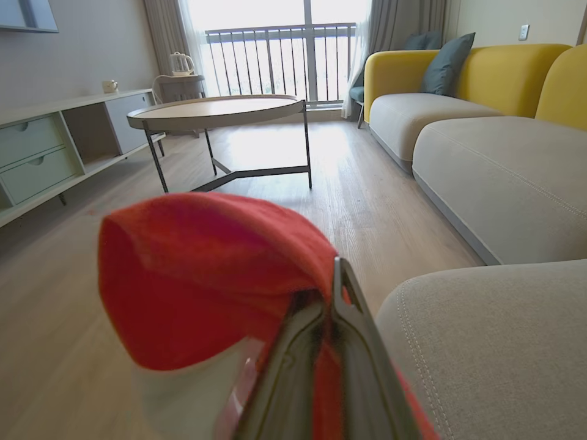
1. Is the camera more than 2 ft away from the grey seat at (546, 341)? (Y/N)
N.
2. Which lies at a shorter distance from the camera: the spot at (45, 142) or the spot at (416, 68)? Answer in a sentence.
The closer one is the spot at (45, 142).
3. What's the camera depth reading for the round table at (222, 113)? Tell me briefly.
Looks like 4 ft.
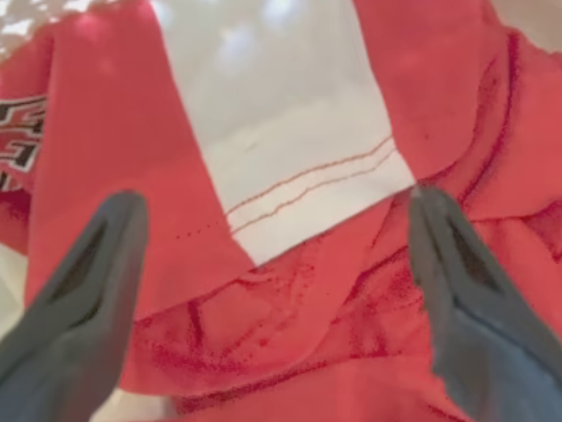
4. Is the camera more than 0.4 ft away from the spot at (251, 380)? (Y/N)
Y.
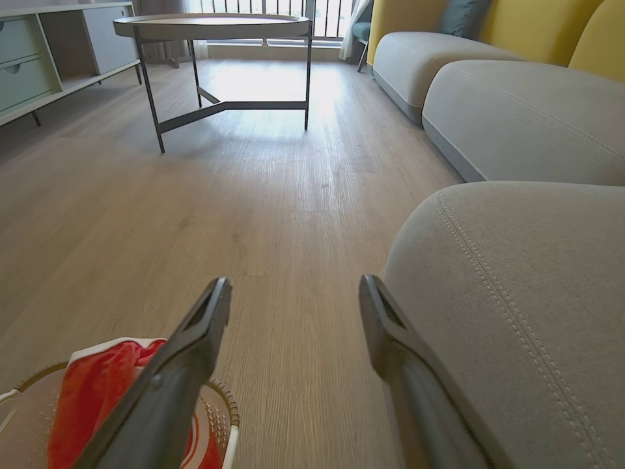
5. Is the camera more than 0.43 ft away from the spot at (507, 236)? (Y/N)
Y.
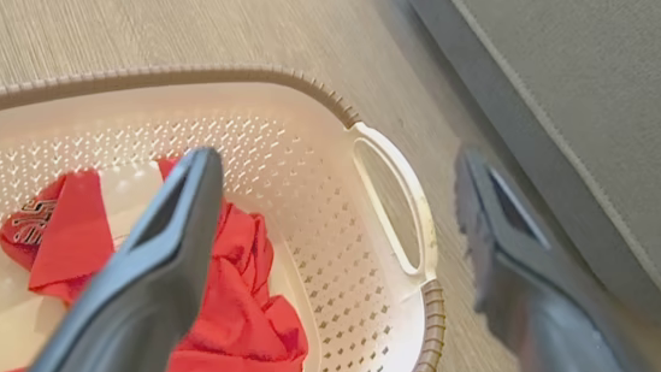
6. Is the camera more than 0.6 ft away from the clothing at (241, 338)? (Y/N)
Y.
